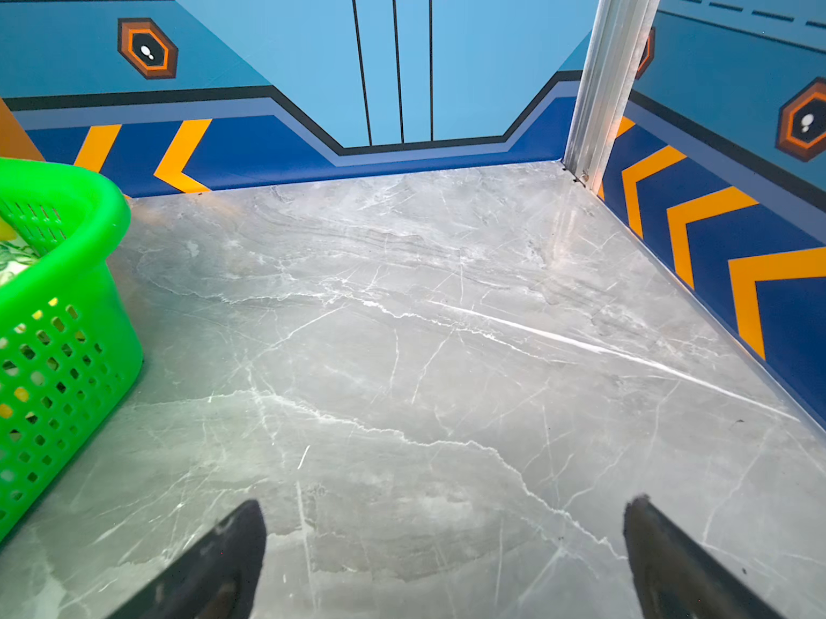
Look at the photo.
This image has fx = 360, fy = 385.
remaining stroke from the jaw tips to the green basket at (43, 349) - 72 mm.
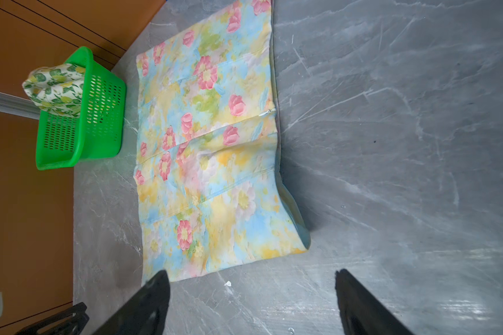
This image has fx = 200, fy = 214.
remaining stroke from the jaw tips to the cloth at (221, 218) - 157 mm.
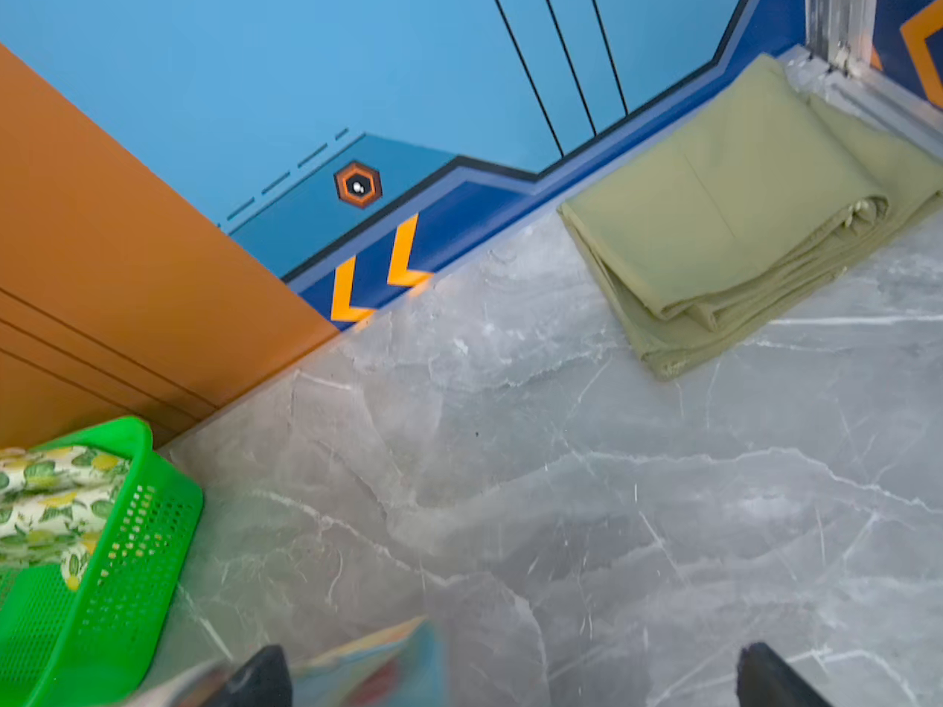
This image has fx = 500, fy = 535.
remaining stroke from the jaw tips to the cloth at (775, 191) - 321 mm.
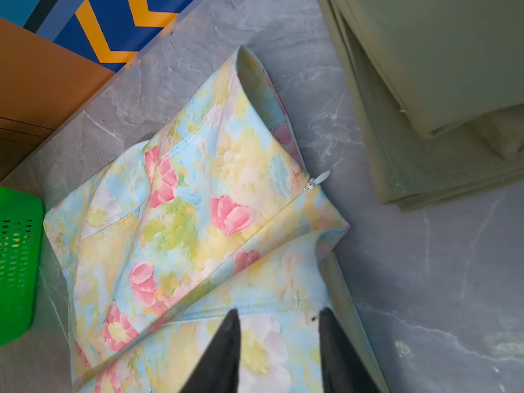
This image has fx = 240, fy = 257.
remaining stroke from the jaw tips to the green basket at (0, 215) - 216 mm.
